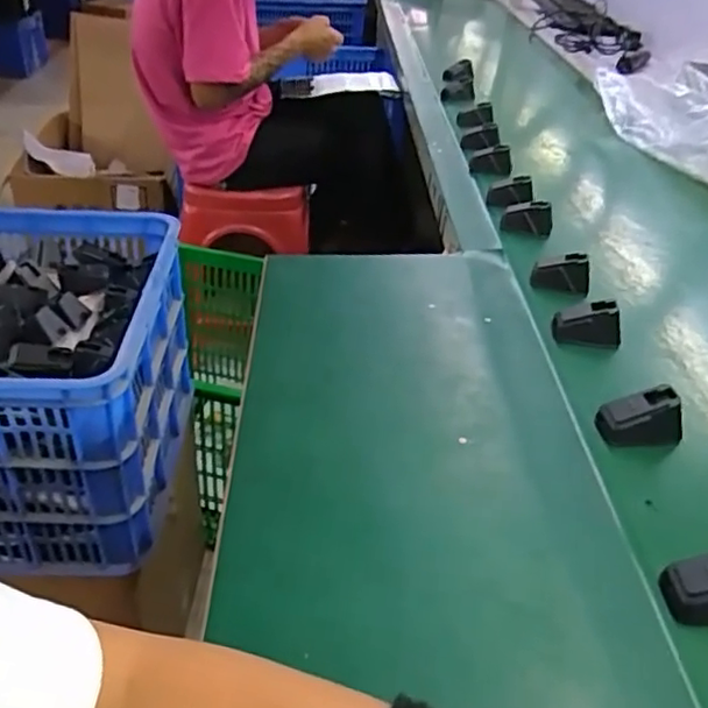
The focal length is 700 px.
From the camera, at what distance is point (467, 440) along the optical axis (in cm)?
60.0

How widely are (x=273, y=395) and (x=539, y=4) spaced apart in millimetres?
2331

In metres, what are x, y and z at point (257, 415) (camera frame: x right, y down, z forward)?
(-0.086, 0.054, 0.627)

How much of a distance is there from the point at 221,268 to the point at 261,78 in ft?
1.45

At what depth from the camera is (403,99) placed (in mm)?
1672

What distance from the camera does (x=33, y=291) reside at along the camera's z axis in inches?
36.38

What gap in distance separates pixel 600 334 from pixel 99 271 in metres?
0.66

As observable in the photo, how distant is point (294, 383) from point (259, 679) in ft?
1.13

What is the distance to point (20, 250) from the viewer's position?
1.04m

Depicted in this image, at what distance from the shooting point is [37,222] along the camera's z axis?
1016 millimetres

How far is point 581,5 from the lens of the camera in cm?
230.0

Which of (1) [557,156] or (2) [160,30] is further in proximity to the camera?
(2) [160,30]

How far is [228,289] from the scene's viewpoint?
1.63 metres

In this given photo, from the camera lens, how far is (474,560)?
1.596 feet

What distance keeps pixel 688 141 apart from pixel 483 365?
779 mm

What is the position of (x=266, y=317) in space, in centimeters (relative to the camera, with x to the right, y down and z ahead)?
(-9.6, -4.0, 76.7)

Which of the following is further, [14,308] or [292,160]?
[292,160]

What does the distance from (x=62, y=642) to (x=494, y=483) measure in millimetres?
329

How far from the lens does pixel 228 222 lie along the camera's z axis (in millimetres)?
1750

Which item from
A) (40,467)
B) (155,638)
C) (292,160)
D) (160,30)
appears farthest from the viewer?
(292,160)

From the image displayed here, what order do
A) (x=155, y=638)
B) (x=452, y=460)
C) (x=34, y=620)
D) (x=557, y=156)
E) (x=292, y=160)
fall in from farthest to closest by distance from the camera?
(x=292, y=160), (x=557, y=156), (x=452, y=460), (x=155, y=638), (x=34, y=620)

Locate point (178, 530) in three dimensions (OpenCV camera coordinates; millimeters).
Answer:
(-346, 348, 1388)

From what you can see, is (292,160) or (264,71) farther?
(292,160)
